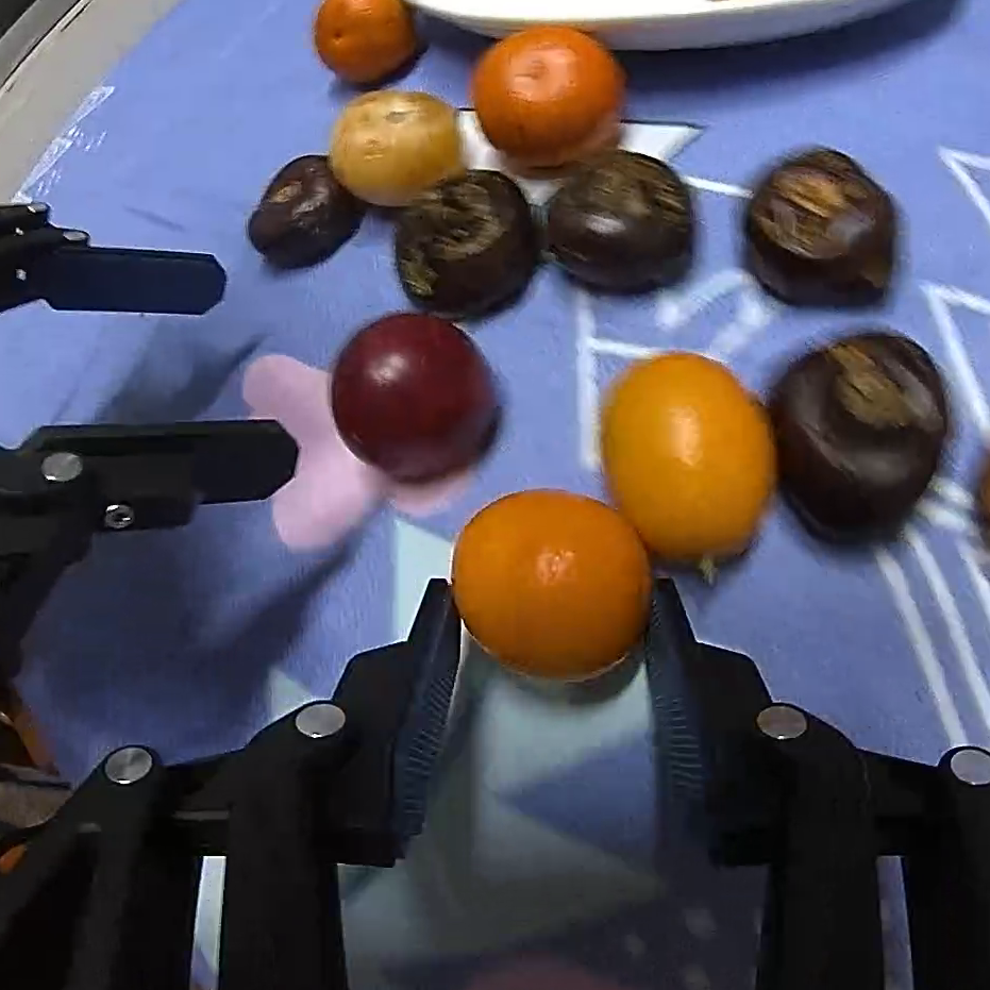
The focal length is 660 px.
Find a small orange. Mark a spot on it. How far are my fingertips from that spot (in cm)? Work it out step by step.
Where the fingertips would meet: at (559, 613), depth ≈ 12.9 cm
Small orange: at (551, 582), depth ≈ 10.2 cm
Forward = object depth − fingertip depth = 10.2 − 12.9 = -2.7 cm
Right of the fingertips ≈ -0.1 cm
Down from the fingertips ≈ -1.3 cm
Distance = √(forward² + right² + down²) = √((-2.7)² + (-0.1)² + (-1.3)²) = 3.0 cm
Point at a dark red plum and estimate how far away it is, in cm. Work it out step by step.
Location: (415, 396)
Opposite edges: (358, 457), (473, 341)
Apparent size = √((473 − 358)² + (457 − 341)²) = 163 px
True size ≈ 3.8 cm
Depth = focal length × true size ÷ apparent size = 660 × 3.8 ÷ 163 = 15.4 cm
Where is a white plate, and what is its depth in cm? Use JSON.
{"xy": [657, 18], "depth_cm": 16.0}
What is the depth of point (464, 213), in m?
0.162
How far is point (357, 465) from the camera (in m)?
0.167
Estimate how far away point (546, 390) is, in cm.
16.1
